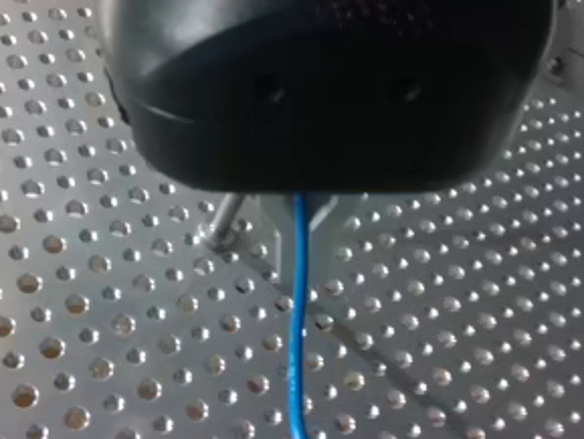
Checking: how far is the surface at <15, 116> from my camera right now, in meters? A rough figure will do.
approx. 0.28 meters
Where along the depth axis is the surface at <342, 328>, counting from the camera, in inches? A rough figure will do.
approx. 11 inches
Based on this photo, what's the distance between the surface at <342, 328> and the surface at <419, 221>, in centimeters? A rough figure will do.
approx. 8 centimeters
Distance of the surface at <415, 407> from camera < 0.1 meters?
nope
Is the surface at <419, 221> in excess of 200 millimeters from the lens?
yep
